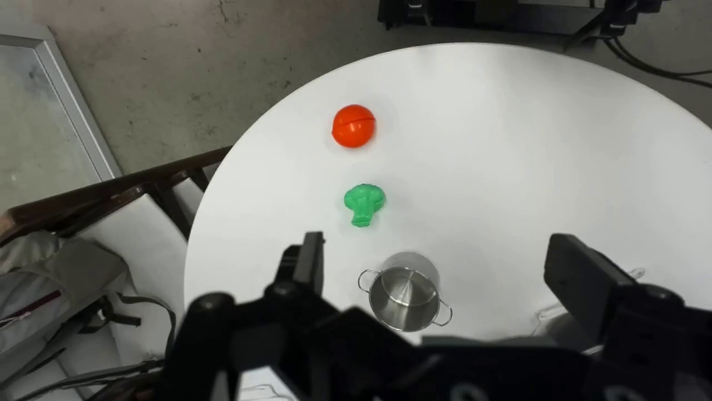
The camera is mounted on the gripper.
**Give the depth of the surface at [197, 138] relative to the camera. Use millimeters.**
Roughly 1480 millimeters from the viewpoint.

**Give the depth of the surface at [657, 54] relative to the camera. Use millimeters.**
Roughly 1031 millimeters from the viewpoint.

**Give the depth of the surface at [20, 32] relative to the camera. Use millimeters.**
Roughly 1384 millimeters from the viewpoint.

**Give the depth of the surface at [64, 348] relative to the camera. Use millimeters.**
Roughly 1007 millimeters from the viewpoint.

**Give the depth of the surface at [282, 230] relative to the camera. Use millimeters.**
Roughly 655 millimeters from the viewpoint.

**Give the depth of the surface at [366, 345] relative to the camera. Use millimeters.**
Roughly 87 millimeters from the viewpoint.

